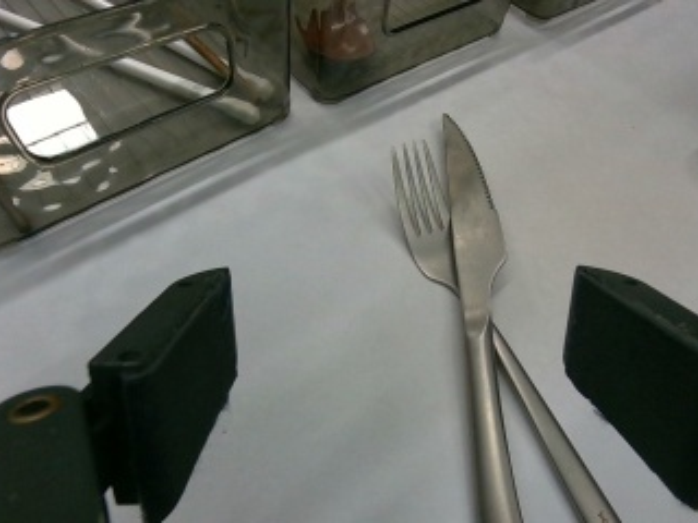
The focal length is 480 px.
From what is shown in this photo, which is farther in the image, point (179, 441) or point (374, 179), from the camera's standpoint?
point (374, 179)

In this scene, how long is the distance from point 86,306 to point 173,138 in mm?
77

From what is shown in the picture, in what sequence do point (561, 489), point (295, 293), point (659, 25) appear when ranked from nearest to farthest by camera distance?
point (561, 489) < point (295, 293) < point (659, 25)

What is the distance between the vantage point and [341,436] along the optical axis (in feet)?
0.528

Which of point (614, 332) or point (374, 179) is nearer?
point (614, 332)

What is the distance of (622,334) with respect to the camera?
8.1 cm

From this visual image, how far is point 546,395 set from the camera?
0.176 metres

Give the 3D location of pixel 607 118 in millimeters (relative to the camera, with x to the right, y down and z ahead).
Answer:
(152, -84, 272)

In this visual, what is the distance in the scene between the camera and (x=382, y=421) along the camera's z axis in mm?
165

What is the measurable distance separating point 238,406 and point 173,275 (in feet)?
0.198

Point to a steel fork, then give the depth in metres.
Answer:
(415,201), 0.223 metres

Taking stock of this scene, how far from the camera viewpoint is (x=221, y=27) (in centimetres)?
18.1

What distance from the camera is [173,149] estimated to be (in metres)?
0.207

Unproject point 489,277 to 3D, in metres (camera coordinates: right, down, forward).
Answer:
(0.059, 0.007, 0.195)

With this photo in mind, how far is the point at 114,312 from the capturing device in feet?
0.587

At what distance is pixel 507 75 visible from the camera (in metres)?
0.286

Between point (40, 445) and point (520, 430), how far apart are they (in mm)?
153

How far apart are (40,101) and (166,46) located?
2.75 inches
